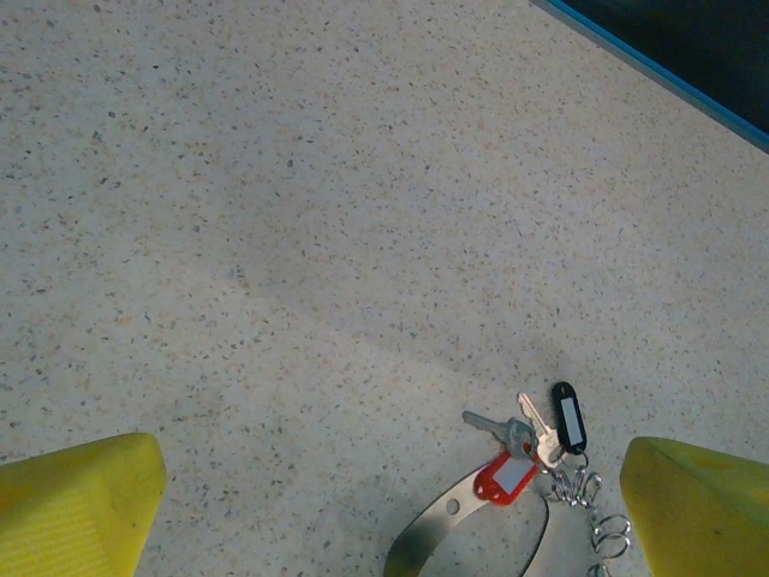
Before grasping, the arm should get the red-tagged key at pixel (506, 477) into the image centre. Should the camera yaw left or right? right
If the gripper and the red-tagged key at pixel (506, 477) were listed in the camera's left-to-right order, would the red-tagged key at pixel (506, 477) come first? no
